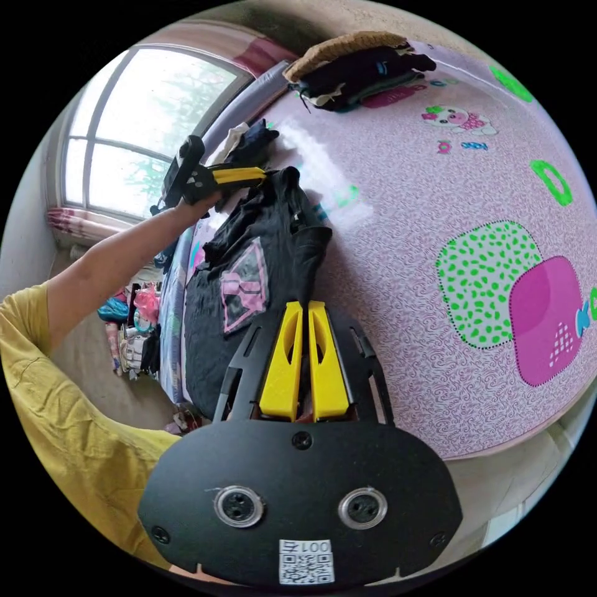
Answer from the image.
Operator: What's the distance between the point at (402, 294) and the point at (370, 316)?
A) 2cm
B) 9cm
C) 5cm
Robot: C) 5cm
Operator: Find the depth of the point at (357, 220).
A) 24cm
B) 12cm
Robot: A) 24cm
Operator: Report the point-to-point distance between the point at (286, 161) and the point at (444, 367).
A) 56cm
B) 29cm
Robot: A) 56cm
